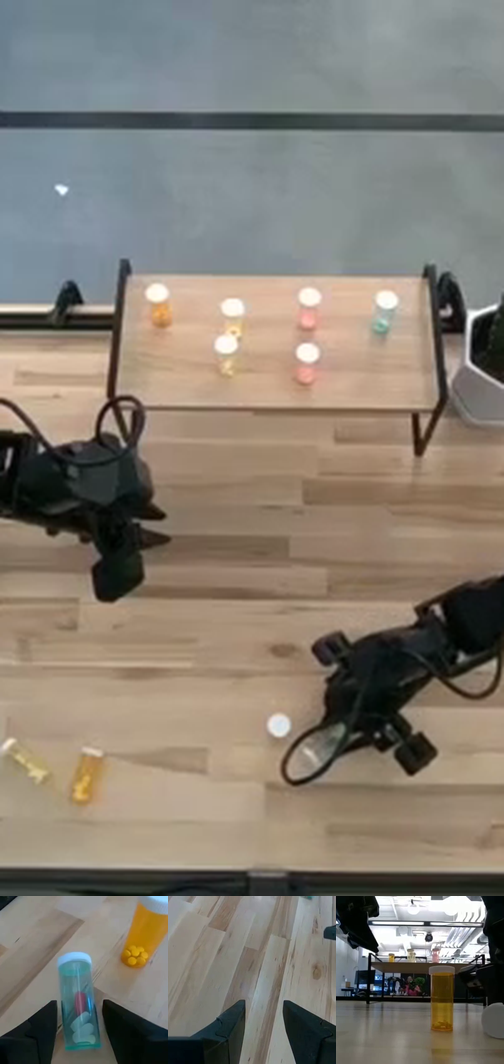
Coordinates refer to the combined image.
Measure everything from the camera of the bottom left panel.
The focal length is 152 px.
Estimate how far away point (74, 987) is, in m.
0.100
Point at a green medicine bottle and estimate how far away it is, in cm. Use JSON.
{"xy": [78, 1008], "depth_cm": 9.5}
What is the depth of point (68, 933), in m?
0.148
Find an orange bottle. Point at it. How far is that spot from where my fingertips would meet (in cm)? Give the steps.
Where the fingertips would meet: pixel (83, 1006), depth ≈ 10.9 cm
Orange bottle: pixel (149, 930), depth ≈ 8.9 cm
Forward = object depth - fingertip depth = 8.9 - 10.9 = -2.0 cm
Right of the fingertips ≈ 3.7 cm
Down from the fingertips ≈ -4.8 cm
Distance = √(forward² + right² + down²) = √((-2.0)² + 3.7² + (-4.8)²) = 6.4 cm
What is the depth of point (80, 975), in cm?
10.2
